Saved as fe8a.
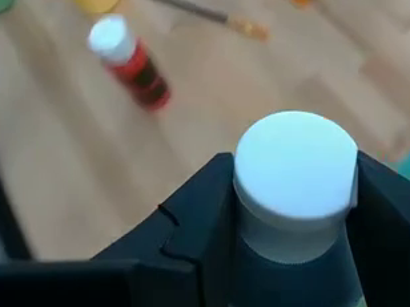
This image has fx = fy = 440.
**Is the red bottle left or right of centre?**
left

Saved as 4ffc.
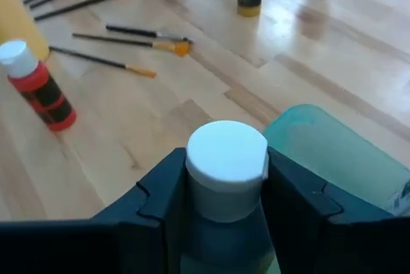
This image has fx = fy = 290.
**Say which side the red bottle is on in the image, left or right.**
left

